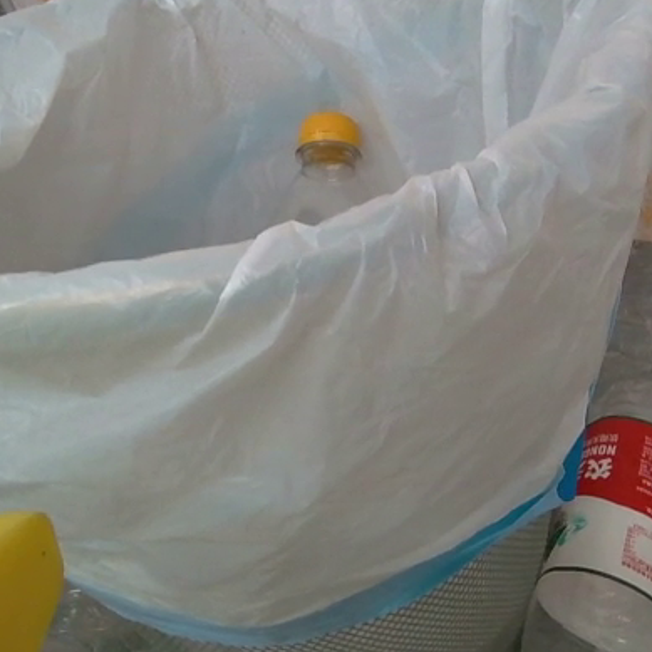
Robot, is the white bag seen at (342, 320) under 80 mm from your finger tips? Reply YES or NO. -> YES
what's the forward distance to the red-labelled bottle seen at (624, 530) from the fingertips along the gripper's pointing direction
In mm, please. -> 147
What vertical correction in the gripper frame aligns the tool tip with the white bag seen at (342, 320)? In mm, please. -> 23 up
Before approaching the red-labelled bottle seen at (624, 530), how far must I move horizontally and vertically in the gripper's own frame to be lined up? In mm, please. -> 107 right and 147 down
